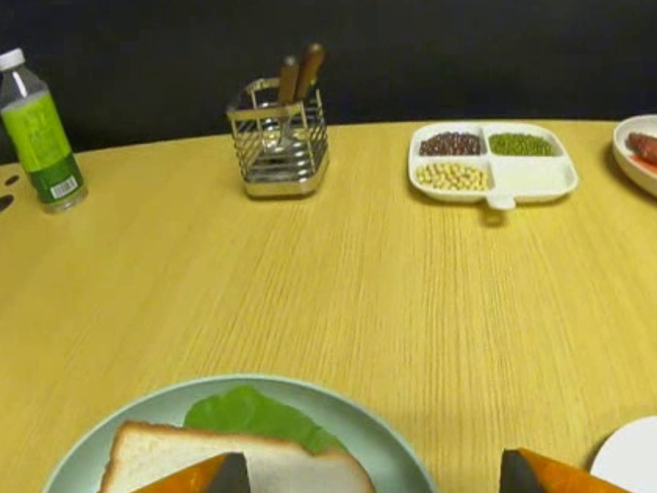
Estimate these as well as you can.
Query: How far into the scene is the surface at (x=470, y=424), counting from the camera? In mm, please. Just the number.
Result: 259
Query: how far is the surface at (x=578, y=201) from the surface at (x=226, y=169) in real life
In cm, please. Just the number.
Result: 36.6
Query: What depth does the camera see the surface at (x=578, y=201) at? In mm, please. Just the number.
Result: 424
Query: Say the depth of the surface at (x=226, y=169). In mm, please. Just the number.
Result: 555
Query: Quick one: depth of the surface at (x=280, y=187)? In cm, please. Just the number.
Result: 47.2
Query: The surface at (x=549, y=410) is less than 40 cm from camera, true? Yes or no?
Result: yes
